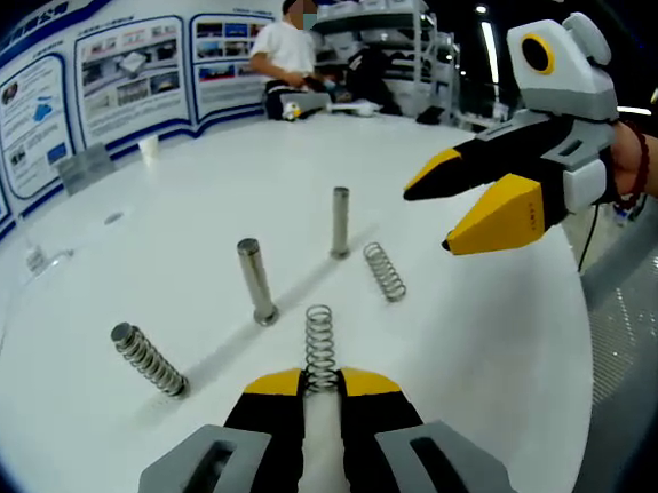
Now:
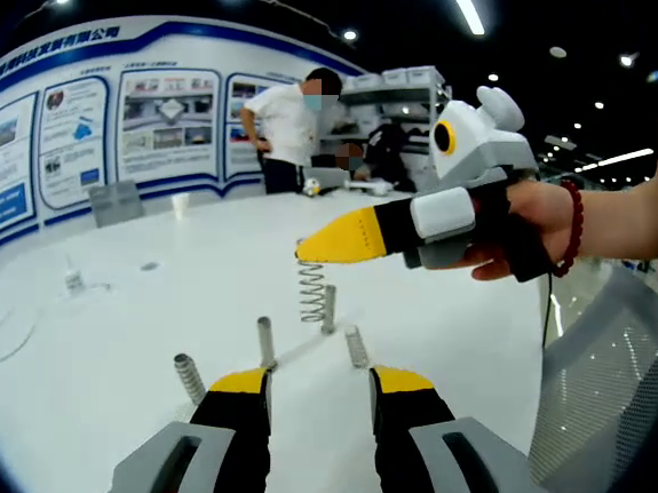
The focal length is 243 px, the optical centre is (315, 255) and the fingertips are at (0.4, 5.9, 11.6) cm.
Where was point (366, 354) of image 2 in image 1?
[400, 280]
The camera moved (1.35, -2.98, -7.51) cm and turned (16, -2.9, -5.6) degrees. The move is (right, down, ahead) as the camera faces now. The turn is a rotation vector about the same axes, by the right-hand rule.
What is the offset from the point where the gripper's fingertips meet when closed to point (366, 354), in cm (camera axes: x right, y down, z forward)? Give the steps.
Same point in image 1: (400, 280)
Lens distortion: small
Without the rotation = (400, 280) rotated by (-16, 2.9, 5.6) degrees = (415, 364)
Parallax in x = 415 − 366 = 49 px
Pixels from centre = 415 − 315 = 100 px
Depth = (focal length × move right − pixels from centre × move ahead) ÷ parallax = (243 × 1.35 − 100 × (-7.51)) ÷ 49 = (328.05 − (-751)) ÷ 49 = 1079.05 ÷ 49 = 22.0 cm
Right of the camera ≈ 5.0 cm
Down from the camera ≈ 9.7 cm
From the fingertips = (right, down, depth) − fingertips = (5.0, 9.7, 22.0) − (0.4, 5.9, 11.6) = (4.6, 3.8, 10.4) cm
Between the fingers? no
